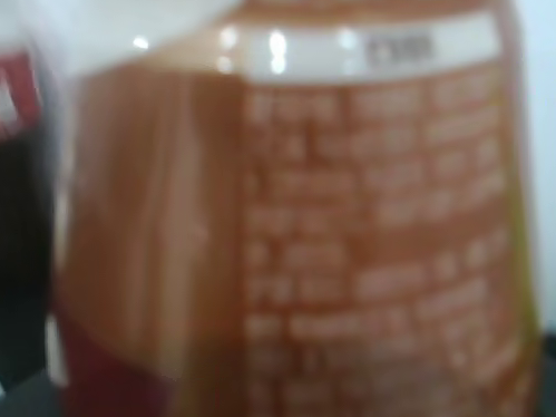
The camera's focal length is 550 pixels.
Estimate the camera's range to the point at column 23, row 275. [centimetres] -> 32.3 cm
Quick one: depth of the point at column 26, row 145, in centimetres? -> 29.8 cm
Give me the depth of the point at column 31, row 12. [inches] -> 11.8 in
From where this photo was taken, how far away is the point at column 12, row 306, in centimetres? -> 30.9 cm
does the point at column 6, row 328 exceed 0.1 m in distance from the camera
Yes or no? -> yes
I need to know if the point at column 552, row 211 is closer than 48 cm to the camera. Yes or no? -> yes
